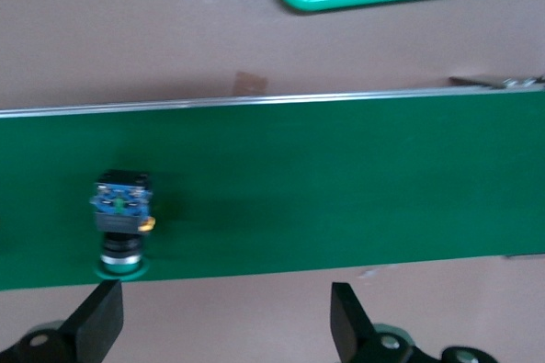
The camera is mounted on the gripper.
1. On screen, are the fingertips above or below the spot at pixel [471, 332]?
Above.
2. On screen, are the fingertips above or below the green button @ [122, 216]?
Below.
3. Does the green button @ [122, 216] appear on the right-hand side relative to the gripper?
No.
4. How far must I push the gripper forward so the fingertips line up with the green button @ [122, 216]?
Approximately 8.5 cm.
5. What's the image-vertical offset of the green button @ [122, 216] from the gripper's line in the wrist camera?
Up: 1.3 cm.
